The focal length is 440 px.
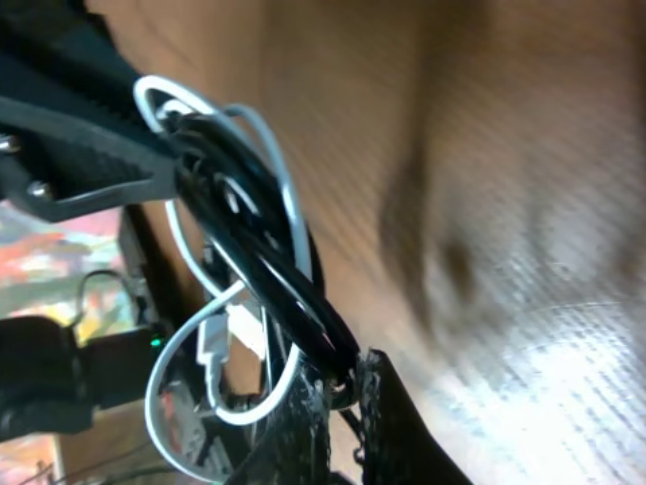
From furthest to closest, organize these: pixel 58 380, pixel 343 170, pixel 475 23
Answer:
1. pixel 58 380
2. pixel 343 170
3. pixel 475 23

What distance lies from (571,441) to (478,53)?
14.5 cm

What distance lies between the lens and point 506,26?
6.10 inches

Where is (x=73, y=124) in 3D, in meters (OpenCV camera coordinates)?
(-0.072, -0.034, 0.127)

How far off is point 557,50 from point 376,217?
104 mm

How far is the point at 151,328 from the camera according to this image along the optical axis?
41.0 cm

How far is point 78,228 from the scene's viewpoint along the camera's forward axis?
0.968m

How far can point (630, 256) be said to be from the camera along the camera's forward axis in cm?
13.0

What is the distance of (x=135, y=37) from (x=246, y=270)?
0.493 meters

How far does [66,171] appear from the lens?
15.2 centimetres

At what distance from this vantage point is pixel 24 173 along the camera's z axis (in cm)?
14.7

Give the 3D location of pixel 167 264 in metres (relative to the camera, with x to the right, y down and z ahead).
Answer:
(-0.162, 0.023, 0.460)

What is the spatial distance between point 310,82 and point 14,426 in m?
0.312

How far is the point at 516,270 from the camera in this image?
0.160 meters

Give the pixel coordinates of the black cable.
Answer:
[260, 275]

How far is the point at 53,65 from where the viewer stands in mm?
138

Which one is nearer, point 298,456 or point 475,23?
point 298,456

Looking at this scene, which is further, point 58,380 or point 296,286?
point 58,380
